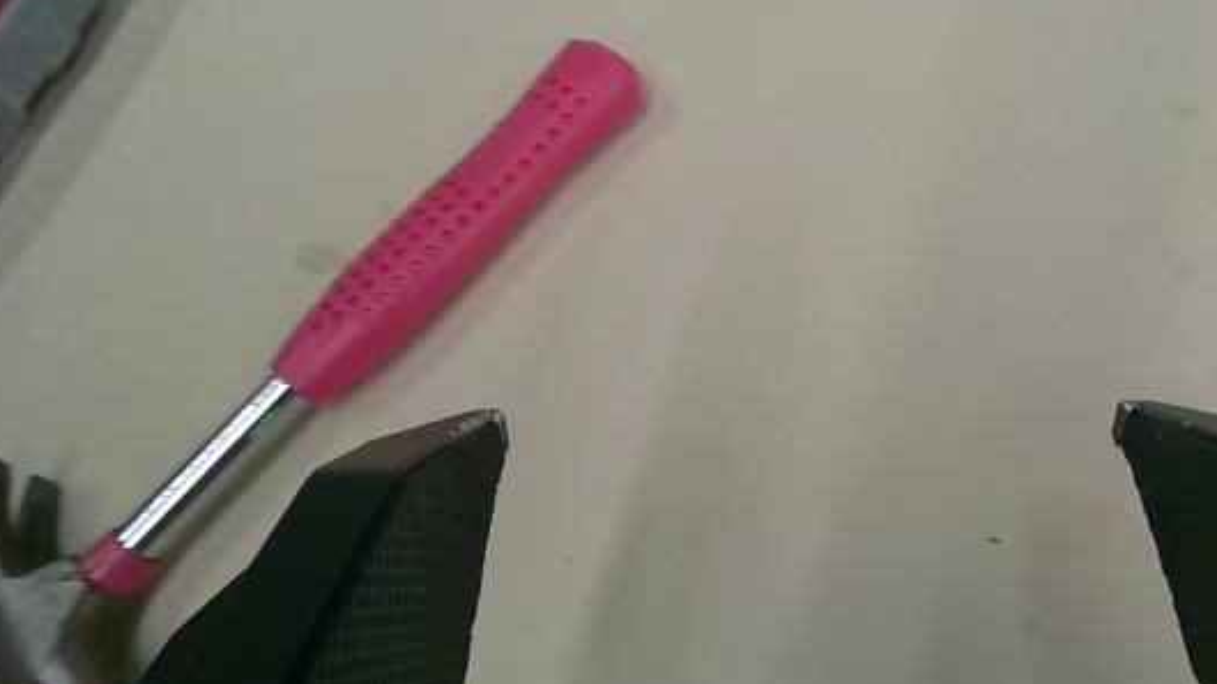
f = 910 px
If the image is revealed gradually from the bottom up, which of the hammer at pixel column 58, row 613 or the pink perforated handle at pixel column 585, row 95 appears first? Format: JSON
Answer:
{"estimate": "the hammer"}
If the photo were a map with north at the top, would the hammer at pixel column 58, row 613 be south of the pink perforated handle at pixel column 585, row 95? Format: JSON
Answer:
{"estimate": "yes"}
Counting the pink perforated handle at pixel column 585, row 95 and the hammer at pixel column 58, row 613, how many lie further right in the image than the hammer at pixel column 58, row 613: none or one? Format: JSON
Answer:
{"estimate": "one"}
